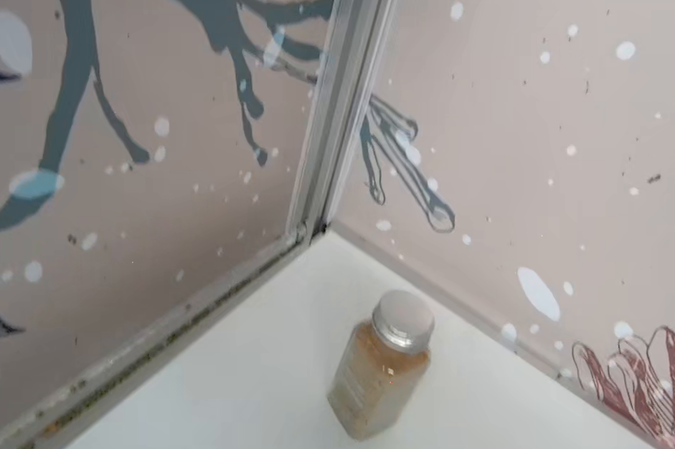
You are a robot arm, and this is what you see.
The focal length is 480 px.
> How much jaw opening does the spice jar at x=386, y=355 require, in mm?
That'd be about 57mm.
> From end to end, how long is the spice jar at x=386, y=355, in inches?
4.6in end to end.
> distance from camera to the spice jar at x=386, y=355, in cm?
34.0cm or so.
